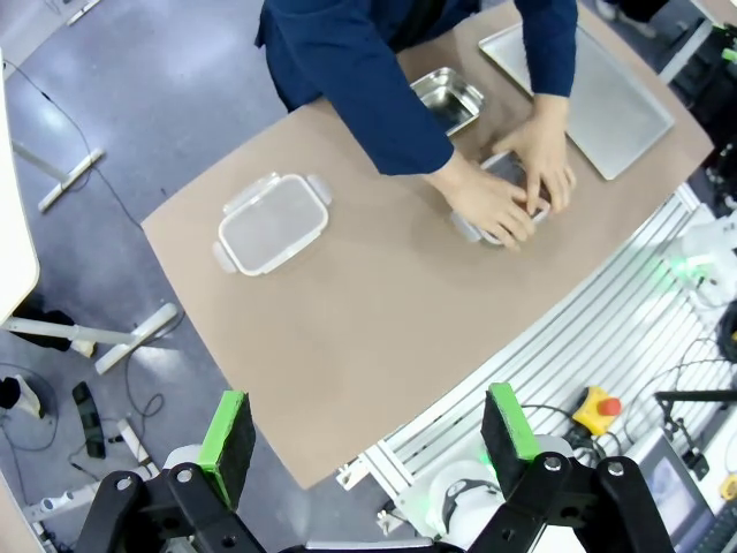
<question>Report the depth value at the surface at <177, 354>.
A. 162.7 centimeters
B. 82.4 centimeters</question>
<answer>A</answer>
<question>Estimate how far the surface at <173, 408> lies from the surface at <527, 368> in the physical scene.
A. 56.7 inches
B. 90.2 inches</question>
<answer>A</answer>
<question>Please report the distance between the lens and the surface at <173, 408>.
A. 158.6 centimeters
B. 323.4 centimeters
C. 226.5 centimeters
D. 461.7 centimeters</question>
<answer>A</answer>
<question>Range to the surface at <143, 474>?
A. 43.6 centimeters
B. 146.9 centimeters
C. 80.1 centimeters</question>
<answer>B</answer>
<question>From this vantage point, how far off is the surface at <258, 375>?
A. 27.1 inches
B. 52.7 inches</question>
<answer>A</answer>
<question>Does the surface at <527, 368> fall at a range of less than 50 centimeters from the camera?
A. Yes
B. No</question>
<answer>B</answer>
